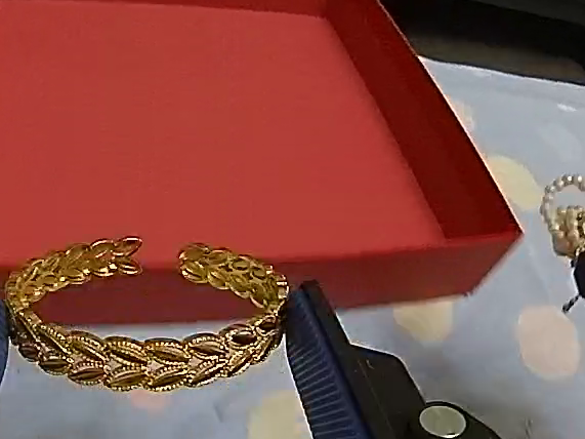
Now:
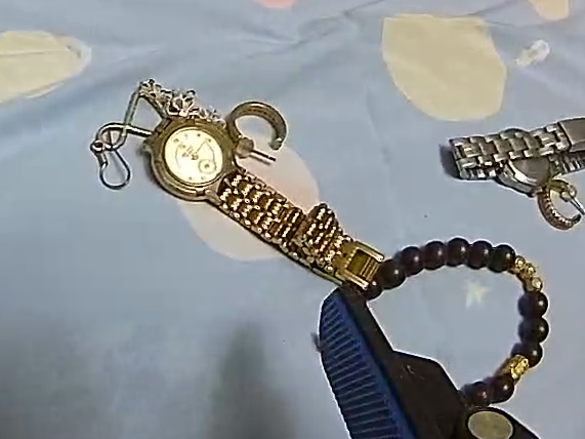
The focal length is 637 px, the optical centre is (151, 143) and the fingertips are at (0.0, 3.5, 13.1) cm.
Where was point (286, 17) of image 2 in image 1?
[159, 424]
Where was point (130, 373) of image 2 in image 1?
out of view
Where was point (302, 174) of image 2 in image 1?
out of view
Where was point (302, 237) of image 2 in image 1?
out of view
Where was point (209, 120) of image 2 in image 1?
out of view
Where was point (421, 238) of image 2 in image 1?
out of view
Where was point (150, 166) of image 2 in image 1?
out of view
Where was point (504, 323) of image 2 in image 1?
out of view
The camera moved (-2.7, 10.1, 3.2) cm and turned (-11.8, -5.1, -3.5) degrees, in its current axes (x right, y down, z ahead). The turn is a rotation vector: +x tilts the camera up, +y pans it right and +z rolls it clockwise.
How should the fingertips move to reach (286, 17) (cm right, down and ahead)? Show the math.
Match in image 1: (159, 424)
Lens distortion: too large to triangulate
Depth ~ 21.1 cm
Right of the camera ~ 4.6 cm
Down from the camera ~ -4.3 cm
From the fingertips = (right, down, depth) - fingertips = (4.6, -4.3, 21.1) - (0.0, 3.5, 13.1) = (4.6, -7.8, 8.0) cm
Would the fingertips close on that exact spot? no
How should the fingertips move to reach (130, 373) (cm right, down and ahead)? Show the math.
Match in image 1: out of view, so can't triangulate
Depth ~ 14.3 cm
Right of the camera ~ -0.5 cm
Down from the camera ~ 5.4 cm
From the fingertips = (right, down, depth) - fingertips = (-0.5, 5.4, 14.3) - (0.0, 3.5, 13.1) = (-0.5, 1.9, 1.2) cm
Would the fingertips close on that exact spot? no
